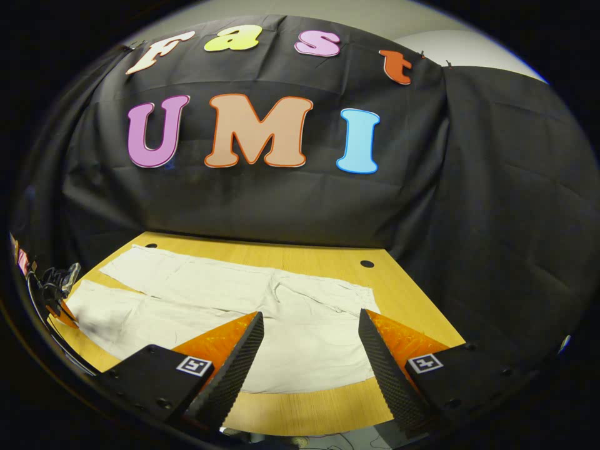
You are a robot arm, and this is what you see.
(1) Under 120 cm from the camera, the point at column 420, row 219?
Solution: Yes.
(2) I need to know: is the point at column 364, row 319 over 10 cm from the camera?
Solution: Yes.
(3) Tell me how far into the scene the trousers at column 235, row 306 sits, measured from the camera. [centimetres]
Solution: 41.9
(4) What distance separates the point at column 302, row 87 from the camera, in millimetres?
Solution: 577
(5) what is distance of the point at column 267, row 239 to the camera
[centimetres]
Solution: 77.0
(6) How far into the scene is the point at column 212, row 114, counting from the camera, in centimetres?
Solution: 56.2
